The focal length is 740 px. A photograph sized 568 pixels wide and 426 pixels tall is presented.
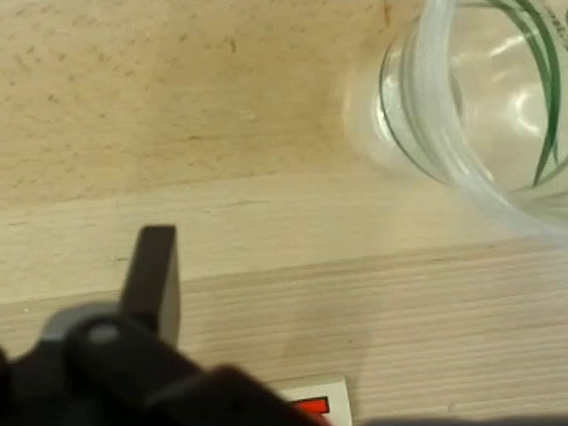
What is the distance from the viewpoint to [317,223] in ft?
1.037

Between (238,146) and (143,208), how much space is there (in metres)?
0.049

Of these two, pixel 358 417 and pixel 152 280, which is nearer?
pixel 152 280

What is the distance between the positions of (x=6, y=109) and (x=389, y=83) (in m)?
0.161

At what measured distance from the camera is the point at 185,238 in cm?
31.6

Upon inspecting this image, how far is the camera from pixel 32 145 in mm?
312

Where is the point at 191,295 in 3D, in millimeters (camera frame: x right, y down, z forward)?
(-40, 36, 320)

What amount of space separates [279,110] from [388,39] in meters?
0.053

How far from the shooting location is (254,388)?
9.2cm

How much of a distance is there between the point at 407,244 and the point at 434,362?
5.5cm

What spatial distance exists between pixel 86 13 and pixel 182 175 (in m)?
0.077

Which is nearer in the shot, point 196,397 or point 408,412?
point 196,397

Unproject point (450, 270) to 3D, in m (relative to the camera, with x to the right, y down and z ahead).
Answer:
(0.072, 0.025, 0.322)

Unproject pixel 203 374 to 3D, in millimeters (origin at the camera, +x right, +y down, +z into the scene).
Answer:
(-10, 21, 95)

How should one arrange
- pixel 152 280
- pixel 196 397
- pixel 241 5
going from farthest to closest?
1. pixel 241 5
2. pixel 152 280
3. pixel 196 397

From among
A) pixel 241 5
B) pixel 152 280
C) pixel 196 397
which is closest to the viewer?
pixel 196 397

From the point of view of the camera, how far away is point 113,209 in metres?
0.315

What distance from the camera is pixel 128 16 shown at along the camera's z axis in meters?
0.305

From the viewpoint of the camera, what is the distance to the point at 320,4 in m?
0.303

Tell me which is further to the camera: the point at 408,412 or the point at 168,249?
the point at 408,412

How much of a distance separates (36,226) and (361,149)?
5.60 inches

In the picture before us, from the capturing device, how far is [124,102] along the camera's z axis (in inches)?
12.17

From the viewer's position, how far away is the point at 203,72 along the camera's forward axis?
30.7cm
